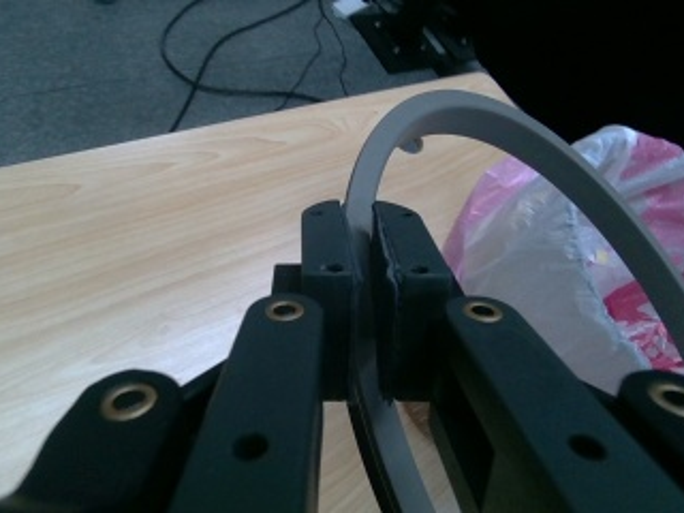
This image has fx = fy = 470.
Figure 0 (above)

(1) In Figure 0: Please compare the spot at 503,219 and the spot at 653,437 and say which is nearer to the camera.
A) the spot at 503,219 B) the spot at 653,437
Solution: B)
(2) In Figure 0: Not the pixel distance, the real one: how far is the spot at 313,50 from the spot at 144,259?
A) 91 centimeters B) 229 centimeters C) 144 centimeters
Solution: C)
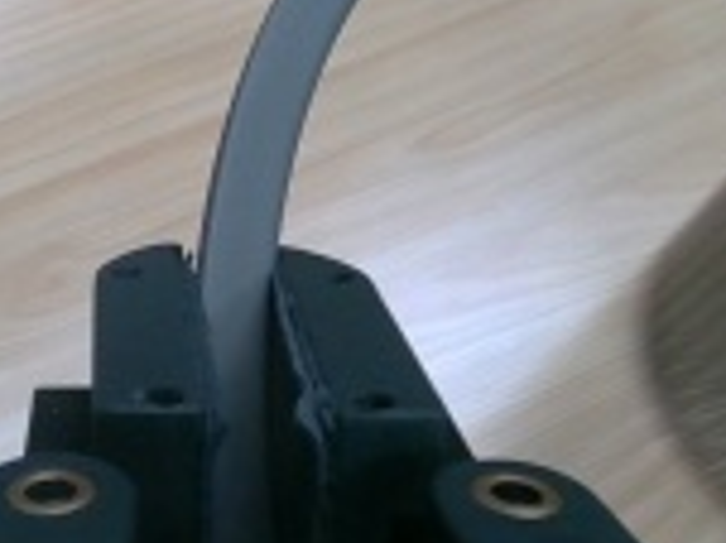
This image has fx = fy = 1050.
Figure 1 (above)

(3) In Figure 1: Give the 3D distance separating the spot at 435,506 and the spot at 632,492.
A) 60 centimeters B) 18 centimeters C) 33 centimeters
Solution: C)
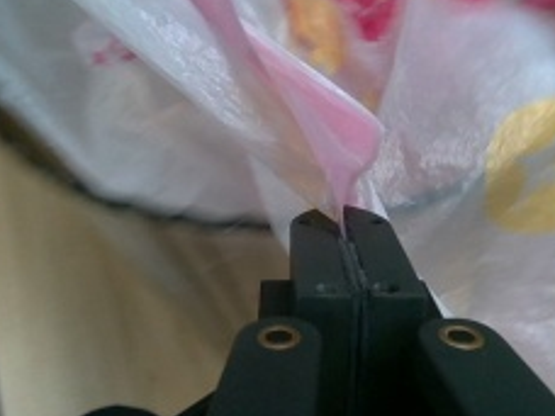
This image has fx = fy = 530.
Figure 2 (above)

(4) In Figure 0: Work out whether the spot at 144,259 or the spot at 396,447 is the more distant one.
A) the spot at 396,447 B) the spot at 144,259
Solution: B)
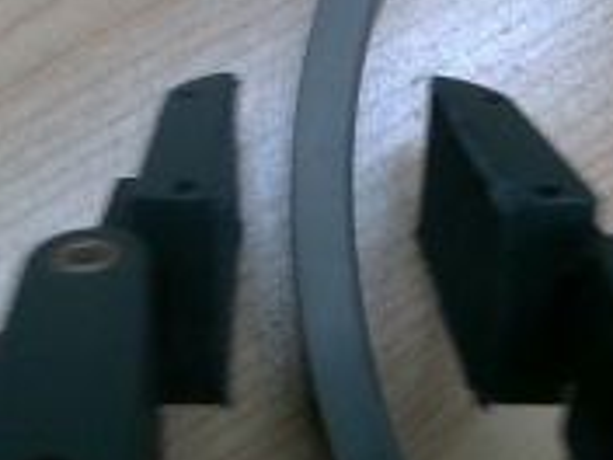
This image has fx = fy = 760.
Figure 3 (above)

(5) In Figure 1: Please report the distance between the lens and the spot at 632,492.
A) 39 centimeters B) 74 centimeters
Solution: A)
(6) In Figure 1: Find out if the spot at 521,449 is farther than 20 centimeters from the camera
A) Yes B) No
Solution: A)
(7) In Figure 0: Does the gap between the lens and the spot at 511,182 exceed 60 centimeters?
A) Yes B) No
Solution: B)
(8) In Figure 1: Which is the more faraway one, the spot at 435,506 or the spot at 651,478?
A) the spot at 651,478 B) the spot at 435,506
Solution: A)
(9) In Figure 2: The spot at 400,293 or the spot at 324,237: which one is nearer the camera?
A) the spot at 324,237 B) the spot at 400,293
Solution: B)
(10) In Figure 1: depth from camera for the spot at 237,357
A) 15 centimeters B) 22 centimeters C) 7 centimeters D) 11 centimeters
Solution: D)
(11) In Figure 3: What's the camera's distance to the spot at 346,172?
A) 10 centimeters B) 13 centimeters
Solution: A)
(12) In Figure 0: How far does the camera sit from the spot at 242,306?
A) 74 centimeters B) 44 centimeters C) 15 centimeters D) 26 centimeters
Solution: B)
